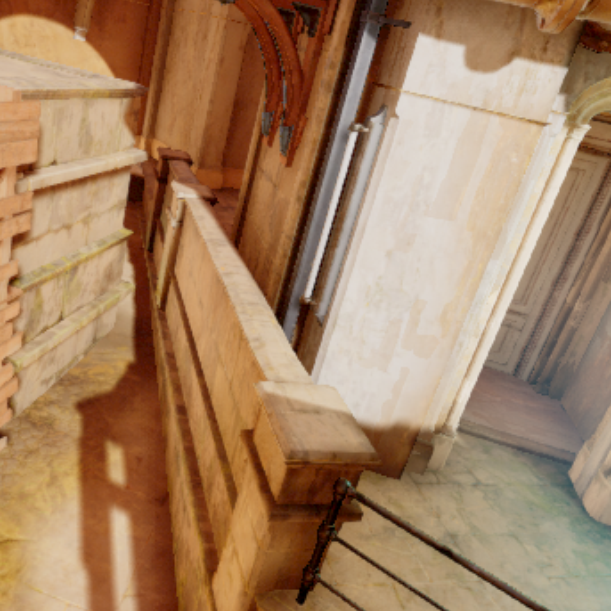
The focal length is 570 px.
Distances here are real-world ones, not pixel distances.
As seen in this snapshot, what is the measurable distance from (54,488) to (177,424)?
5.52 ft

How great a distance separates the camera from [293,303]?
4913 millimetres

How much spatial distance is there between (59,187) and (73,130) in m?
0.69

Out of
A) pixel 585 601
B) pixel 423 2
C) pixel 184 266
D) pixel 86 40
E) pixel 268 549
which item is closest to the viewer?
pixel 268 549

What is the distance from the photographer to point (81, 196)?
22.7 ft

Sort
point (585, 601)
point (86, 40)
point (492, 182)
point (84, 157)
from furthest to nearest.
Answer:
point (86, 40)
point (84, 157)
point (585, 601)
point (492, 182)

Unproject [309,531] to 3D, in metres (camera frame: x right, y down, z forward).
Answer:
(-0.01, 1.39, 3.64)

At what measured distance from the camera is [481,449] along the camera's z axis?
6.14 meters

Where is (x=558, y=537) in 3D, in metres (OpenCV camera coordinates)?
(2.08, 1.93, 5.23)

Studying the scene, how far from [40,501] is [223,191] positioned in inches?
341

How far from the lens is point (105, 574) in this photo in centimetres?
583

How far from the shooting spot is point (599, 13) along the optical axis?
3.46 m

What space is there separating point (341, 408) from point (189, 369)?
3.04 m

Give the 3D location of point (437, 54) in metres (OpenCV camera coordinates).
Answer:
(0.88, -1.73, 3.97)

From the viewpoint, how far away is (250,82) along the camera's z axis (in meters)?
12.8

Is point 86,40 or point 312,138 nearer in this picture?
point 312,138

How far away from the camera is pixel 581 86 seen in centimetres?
418

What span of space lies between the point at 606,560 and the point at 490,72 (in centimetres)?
402

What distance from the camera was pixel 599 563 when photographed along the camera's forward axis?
5081mm

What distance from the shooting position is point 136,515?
6.43 metres

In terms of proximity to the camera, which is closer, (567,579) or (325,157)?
(325,157)

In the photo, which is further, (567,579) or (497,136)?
(567,579)

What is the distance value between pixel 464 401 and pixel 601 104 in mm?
2616
